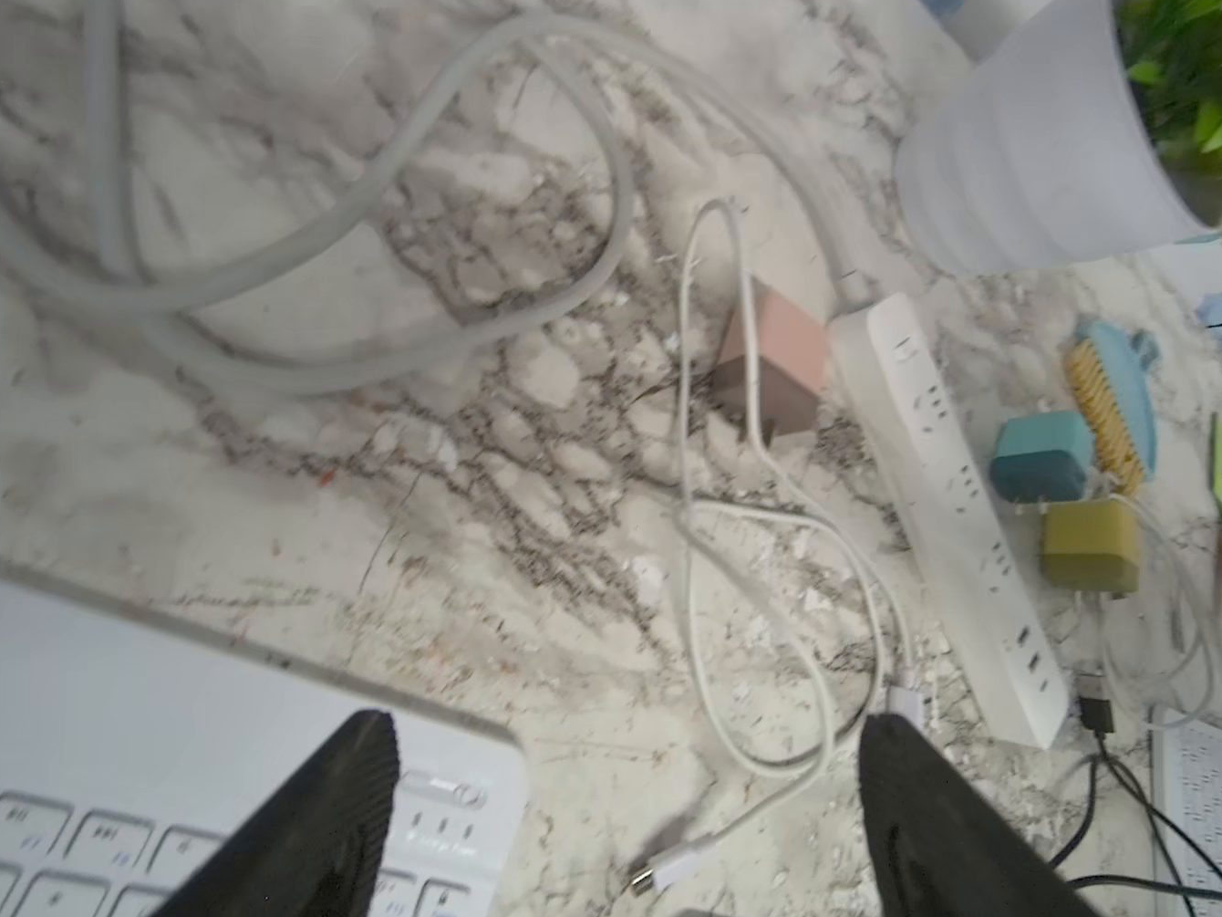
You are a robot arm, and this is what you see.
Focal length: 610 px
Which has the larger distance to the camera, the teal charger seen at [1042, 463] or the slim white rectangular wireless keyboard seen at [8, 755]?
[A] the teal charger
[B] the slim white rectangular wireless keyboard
A
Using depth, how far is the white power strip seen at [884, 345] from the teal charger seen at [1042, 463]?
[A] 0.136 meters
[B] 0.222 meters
A
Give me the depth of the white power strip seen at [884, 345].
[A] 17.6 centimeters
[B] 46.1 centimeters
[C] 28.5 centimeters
C
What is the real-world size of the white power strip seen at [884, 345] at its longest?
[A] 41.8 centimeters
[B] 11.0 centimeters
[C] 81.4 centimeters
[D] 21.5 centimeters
D
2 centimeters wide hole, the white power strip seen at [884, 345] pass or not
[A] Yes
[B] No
B
